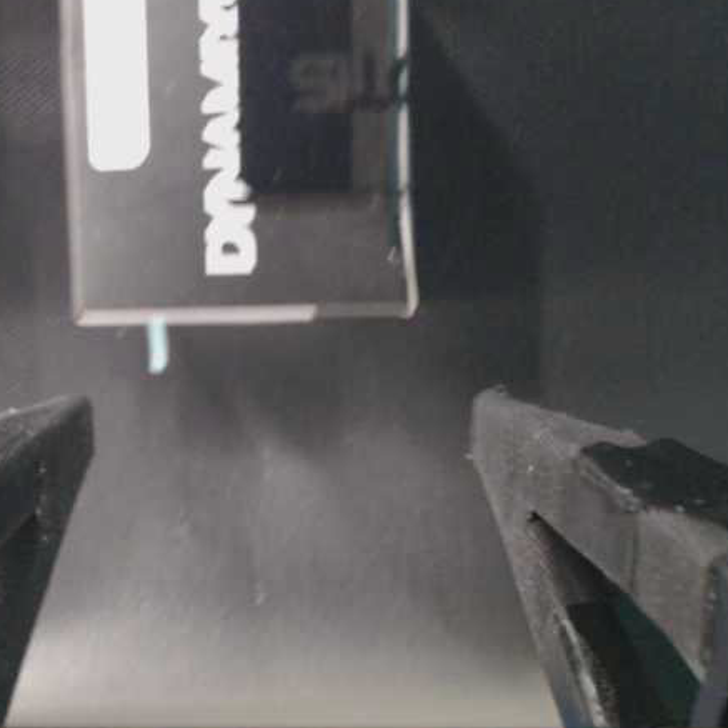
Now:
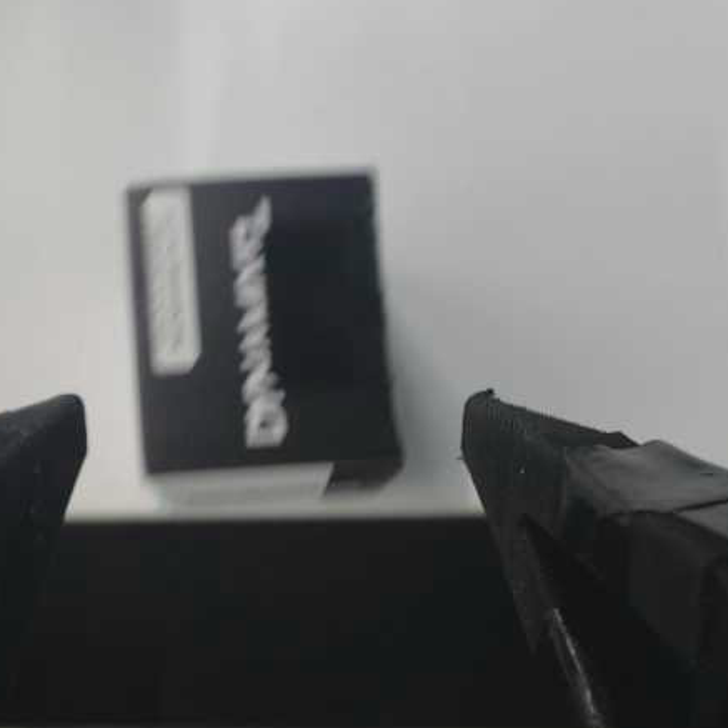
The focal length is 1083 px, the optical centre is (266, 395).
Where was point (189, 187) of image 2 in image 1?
out of view
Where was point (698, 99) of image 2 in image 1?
out of view
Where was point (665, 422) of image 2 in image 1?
out of view
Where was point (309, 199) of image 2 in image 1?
out of view
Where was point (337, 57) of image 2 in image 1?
out of view
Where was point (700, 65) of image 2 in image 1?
out of view
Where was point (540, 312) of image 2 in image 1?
out of view
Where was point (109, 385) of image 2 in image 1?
out of view
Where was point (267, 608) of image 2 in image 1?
out of view
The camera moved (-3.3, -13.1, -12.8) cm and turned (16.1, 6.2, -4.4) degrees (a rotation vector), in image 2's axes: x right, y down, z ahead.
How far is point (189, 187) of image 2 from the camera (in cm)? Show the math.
Same point in image 1: out of view, so can't triangulate
Estimated depth: about 20.6 cm
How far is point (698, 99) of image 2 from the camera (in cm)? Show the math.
Same point in image 1: out of view, so can't triangulate
Estimated depth: about 26.9 cm
